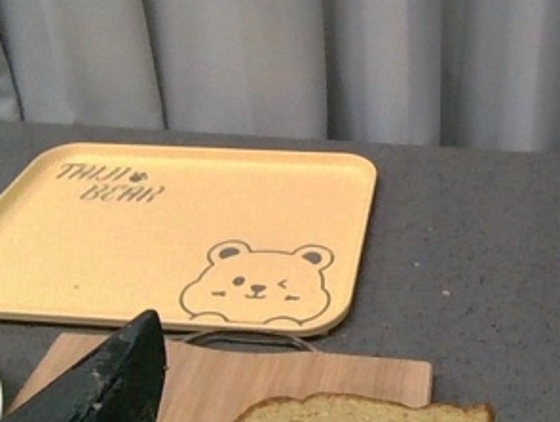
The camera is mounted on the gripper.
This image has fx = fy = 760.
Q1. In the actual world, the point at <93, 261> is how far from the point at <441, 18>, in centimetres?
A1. Roughly 35.2 cm in a straight line.

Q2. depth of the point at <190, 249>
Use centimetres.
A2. 59.5 cm from the camera.

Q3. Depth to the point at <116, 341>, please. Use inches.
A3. 3.7 in from the camera.

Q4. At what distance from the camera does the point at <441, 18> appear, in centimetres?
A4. 65.1 cm from the camera.

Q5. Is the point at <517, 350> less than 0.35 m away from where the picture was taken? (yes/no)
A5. no

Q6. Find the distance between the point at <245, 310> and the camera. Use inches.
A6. 20.9 in, roughly.

